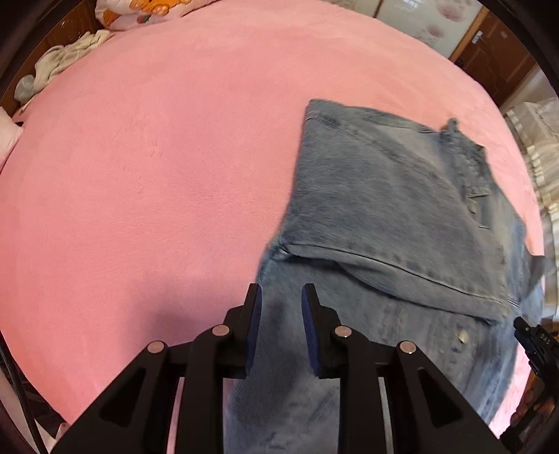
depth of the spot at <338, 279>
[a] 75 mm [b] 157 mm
b
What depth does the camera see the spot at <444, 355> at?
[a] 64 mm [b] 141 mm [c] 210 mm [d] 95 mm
b
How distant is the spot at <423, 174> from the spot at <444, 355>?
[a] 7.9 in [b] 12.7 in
a
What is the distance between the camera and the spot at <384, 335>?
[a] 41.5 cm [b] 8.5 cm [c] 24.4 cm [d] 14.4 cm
d
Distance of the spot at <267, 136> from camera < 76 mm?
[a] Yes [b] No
b
